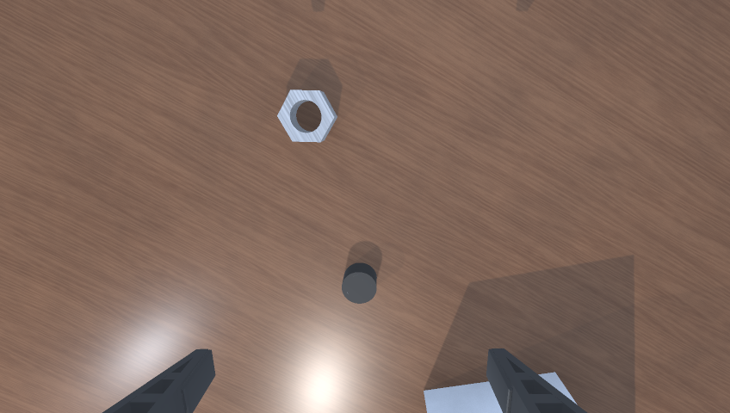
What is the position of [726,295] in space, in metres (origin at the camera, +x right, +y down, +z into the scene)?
(0.274, 0.067, 0.254)

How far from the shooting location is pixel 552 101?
22.2 cm

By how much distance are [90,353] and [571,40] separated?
1.460ft

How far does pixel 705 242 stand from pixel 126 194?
0.429m

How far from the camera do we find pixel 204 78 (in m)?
0.227

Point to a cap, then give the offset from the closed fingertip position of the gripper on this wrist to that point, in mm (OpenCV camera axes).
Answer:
(359, 283), offset (2, -4, 116)

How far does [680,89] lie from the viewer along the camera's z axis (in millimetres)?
217

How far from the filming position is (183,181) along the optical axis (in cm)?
24.7

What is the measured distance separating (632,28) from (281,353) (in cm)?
34.3

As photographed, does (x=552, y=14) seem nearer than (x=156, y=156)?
Yes

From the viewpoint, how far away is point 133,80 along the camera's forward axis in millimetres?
230

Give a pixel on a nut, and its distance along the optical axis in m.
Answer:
[293, 123], 0.219 m

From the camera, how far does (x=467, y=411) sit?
0.260 meters

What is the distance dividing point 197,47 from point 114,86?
0.067 meters

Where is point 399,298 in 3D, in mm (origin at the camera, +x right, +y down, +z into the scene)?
(28, 73, 266)

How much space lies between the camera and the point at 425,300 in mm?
266

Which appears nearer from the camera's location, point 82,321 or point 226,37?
point 226,37

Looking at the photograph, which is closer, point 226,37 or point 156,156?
point 226,37

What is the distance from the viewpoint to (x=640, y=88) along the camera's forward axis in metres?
0.218
